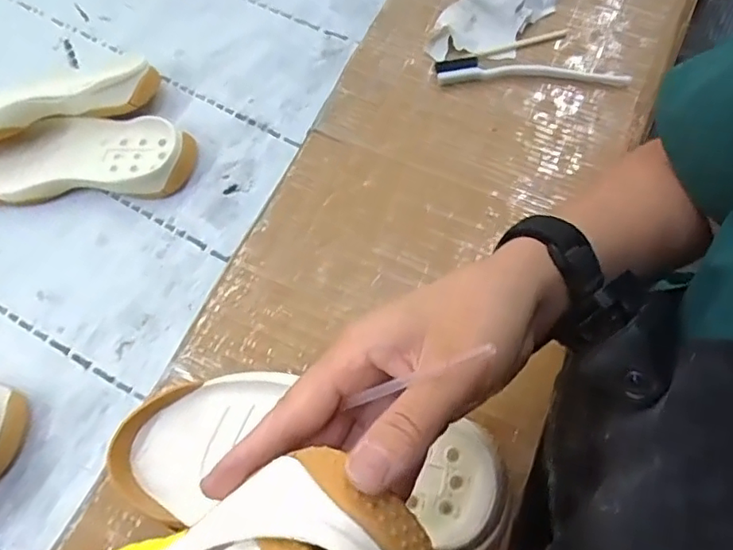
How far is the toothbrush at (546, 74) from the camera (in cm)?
52.6
